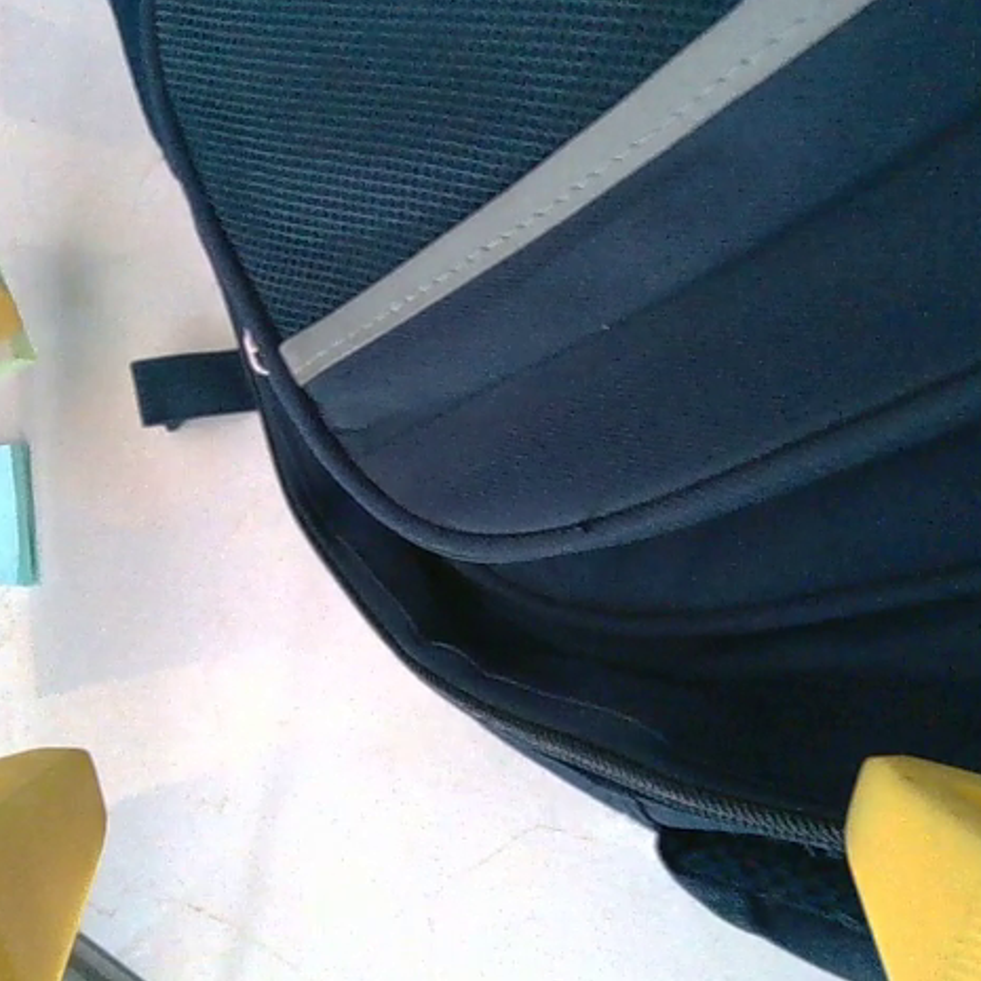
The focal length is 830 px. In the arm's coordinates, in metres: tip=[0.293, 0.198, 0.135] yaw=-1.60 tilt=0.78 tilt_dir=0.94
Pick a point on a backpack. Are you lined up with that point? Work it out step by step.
Backpack: at (690, 328)
Going straight down, the gripper lands at: (735, 660)
Gap right in the image ≈ 0.006 m (as if seen from straight overhead; perspective puts the point's pixel left of the landing spot)
Gap up in the image ≈ 0.057 m
Image right, in the arm's axes = (cos(yaw), sin(yaw)) = (cos(-1.60), sin(-1.60)) = (-0.029, -1.000)
Image up, in the arm's axes = (-sin(yaw), cos(yaw)) = (1.000, -0.029)
Move = gap right × image right + gap up × image up = 0.006 × (-0.029, -1.000) + 0.057 × (1.000, -0.029) = (0.057, -0.008) m
Goal = tip + move = (0.293, 0.198) + (0.057, -0.008) = (0.350, 0.190) m
Distance to move = √(0.057² + (-0.008)²) = 0.058 m
Lined up (within 0.02 m)? 0.058 ≥ 0.02, so no
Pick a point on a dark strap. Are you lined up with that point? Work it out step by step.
Dark strap: at (180, 389)
Going straight down, the gripper lands at: (735, 660)
Gap right in the image ≈ -0.222 m
Gap up in the image ≈ 0.063 m
Image right, in the arm's axes = (cos(yaw), sin(yaw)) = (cos(-1.60), sin(-1.60)) = (-0.029, -1.000)
Image up, in the arm's axes = (-sin(yaw), cos(yaw)) = (1.000, -0.029)
Move = gap right × image right + gap up × image up = -0.222 × (-0.029, -1.000) + 0.063 × (1.000, -0.029) = (0.069, 0.220) m
Goal = tip + move = (0.293, 0.198) + (0.069, 0.220) = (0.362, 0.418) m
Distance to move = √(0.069² + 0.220²) = 0.231 m
Lined up (within 0.02 m)? 0.231 ≥ 0.02, so no
